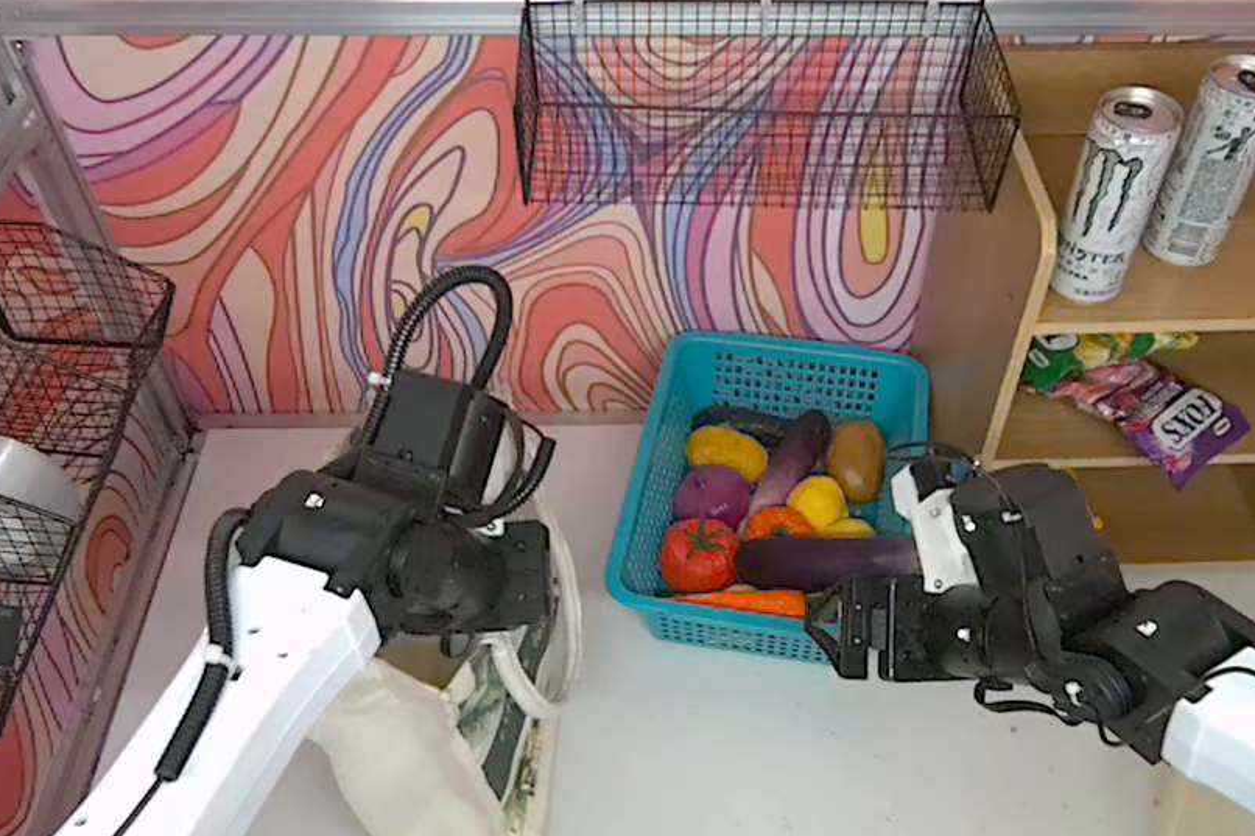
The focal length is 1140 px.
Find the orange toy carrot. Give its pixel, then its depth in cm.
(743, 598), 100.2 cm
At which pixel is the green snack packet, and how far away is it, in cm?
(1051, 360), 97.2 cm
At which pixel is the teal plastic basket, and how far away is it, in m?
(886, 386), 1.172 m
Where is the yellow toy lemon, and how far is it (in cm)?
(824, 502), 110.2 cm
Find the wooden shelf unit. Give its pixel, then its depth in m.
(1126, 349), 0.983 m
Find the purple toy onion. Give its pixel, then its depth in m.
(710, 492), 1.089 m
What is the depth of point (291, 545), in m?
0.53
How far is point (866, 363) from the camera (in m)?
1.17
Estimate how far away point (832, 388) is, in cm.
118.7
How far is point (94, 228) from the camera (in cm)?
106.5
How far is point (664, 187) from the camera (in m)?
1.09
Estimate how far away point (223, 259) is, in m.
1.12
